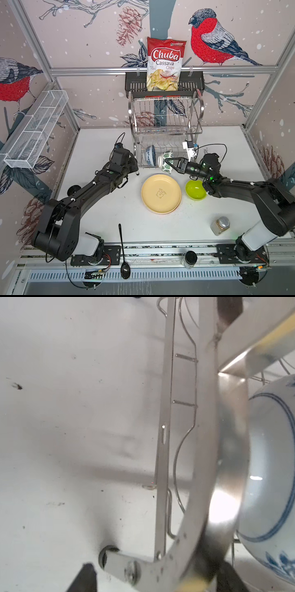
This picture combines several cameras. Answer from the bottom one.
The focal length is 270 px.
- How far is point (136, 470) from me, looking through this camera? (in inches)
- ~9.0 inches
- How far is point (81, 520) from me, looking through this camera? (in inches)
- ~8.1 inches
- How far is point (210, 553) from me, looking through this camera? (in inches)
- ~3.3 inches
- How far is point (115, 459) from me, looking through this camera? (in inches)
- ~8.8 inches
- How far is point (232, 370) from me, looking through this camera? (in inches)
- ~3.2 inches
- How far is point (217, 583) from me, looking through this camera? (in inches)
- ~3.7 inches
